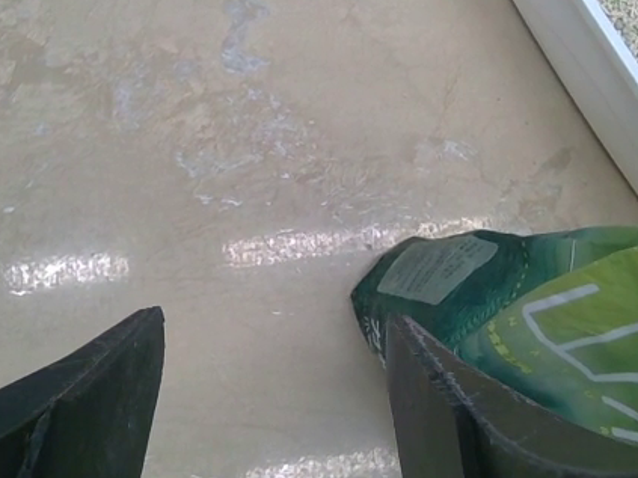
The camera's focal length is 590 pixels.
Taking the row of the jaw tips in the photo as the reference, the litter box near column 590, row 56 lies above it.
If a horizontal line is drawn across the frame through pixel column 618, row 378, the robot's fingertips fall above it.
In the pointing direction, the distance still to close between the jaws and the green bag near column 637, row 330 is 1.3cm.
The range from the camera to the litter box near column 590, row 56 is 37.0cm.
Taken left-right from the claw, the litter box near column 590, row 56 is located 19.0cm to the right.
